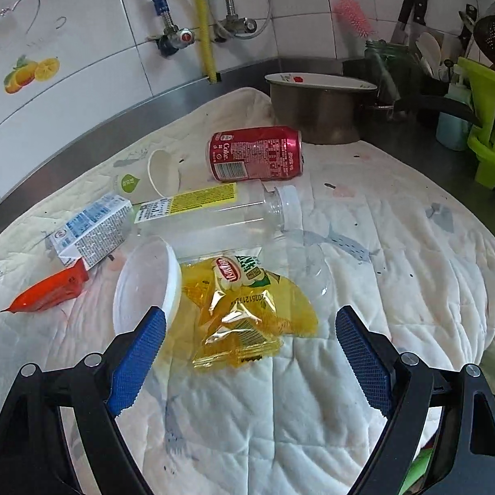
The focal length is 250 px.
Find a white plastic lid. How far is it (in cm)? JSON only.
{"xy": [291, 209], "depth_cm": 21.3}
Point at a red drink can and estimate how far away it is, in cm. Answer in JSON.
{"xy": [268, 152], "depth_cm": 26.5}
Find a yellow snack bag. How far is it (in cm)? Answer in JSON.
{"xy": [248, 304], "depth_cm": 14.0}
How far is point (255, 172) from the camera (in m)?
0.28
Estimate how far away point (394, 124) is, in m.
0.40
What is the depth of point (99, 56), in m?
0.27
